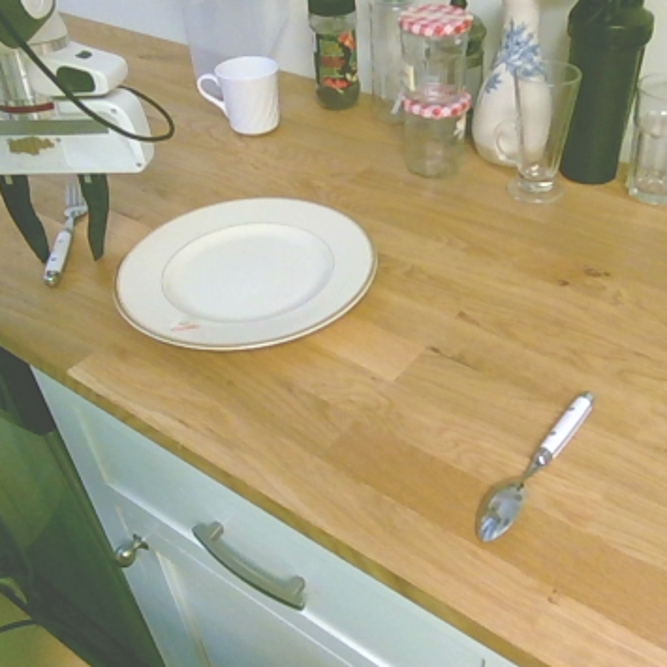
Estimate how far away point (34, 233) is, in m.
0.762
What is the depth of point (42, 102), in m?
0.677
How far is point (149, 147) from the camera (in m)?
0.726
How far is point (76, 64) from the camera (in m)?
0.657
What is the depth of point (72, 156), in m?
0.709
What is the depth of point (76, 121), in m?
0.694
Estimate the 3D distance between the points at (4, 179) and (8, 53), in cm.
14.0
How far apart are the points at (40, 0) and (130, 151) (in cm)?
15.3
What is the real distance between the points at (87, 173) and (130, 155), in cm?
5.4
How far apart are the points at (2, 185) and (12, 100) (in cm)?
9.9
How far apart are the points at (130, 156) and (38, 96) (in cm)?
9.2
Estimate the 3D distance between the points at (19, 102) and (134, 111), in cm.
9.7
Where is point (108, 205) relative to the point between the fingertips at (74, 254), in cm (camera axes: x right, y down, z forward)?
4.5, -4.8, -2.4
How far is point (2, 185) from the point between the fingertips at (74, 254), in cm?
9.5
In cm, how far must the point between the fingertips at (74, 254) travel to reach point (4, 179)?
9.8
